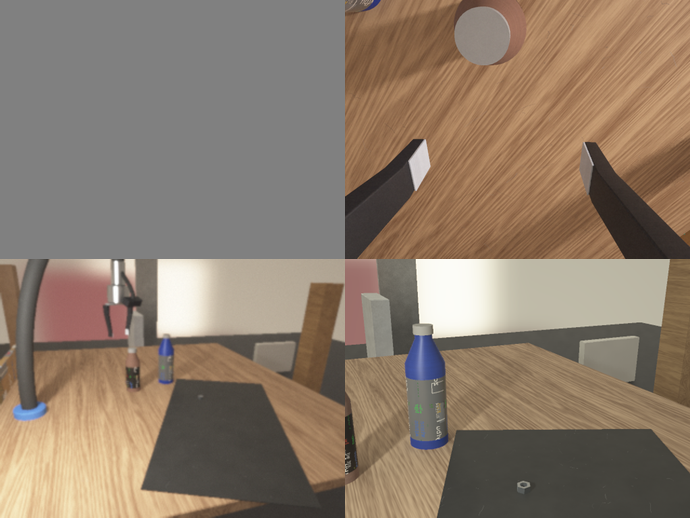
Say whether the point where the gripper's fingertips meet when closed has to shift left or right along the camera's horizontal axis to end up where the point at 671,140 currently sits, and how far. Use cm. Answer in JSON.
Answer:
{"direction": "right", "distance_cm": 21.4}

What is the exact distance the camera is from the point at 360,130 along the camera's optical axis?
34.1 cm

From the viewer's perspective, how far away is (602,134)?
344 millimetres

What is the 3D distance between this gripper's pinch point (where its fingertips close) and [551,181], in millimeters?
267

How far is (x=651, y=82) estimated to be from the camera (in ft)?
1.025

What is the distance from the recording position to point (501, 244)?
0.438m

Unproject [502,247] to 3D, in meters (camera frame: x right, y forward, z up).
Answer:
(-0.025, 0.441, -0.202)

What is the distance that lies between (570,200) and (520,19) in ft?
0.982

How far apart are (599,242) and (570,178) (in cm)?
14.6

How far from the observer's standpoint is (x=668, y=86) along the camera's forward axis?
0.314 m

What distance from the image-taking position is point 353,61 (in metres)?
0.301

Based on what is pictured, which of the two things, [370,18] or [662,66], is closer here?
[370,18]

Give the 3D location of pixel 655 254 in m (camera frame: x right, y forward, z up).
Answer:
(0.037, 0.069, -0.033)

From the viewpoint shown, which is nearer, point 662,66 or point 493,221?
point 662,66

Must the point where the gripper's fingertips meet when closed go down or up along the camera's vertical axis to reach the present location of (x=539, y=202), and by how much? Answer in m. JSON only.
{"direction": "down", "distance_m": 0.100}

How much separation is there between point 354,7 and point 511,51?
0.558 ft

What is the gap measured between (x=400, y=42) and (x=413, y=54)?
1.9cm

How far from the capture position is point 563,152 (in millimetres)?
356

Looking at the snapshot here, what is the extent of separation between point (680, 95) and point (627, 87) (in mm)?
68

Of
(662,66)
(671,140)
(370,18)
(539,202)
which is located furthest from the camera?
(539,202)

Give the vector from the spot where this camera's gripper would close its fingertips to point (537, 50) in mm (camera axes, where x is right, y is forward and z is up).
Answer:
(30, 169, 103)

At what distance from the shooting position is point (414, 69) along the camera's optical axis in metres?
0.305

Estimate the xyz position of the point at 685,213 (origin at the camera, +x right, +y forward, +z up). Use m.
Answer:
(0.264, 0.407, -0.132)

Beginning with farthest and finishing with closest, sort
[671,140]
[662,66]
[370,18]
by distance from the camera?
[671,140], [662,66], [370,18]

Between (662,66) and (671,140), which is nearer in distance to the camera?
(662,66)

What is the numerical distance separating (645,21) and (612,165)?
0.188 meters

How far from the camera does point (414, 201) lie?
1.296 ft
